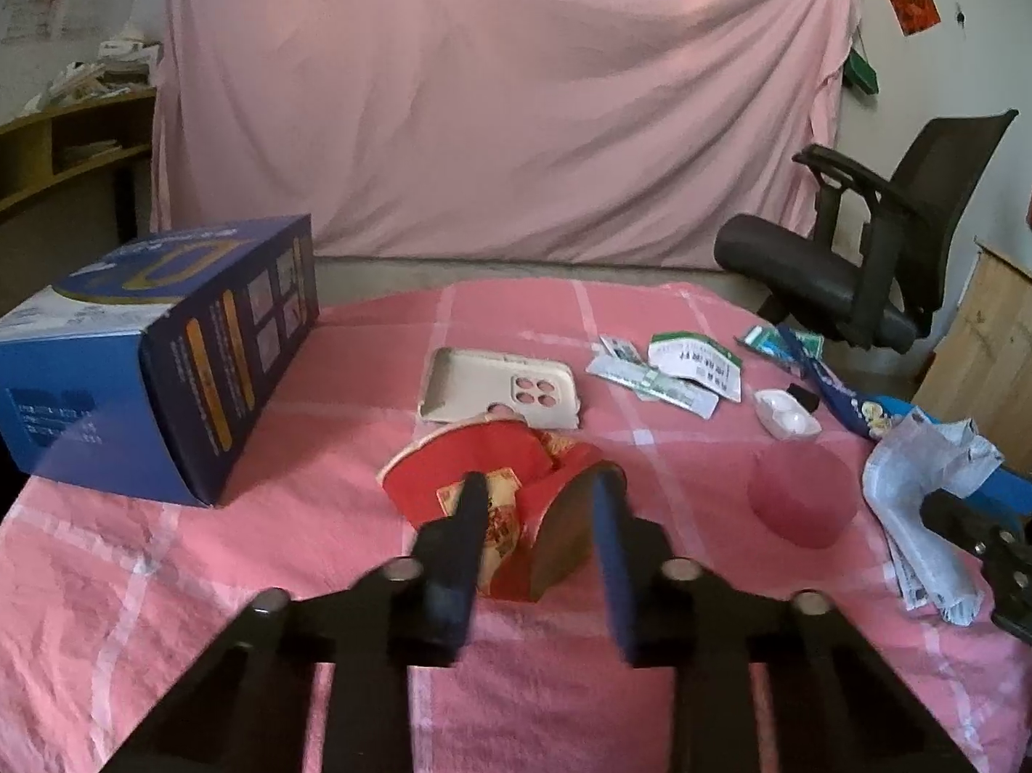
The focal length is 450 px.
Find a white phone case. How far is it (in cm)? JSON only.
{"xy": [498, 387], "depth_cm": 22.5}
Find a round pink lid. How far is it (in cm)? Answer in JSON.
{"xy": [804, 499], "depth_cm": 15.8}
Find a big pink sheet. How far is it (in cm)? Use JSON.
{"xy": [498, 84], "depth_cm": 88.7}
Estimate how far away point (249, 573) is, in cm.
11.5
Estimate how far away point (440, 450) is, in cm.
15.5
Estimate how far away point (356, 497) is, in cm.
15.4
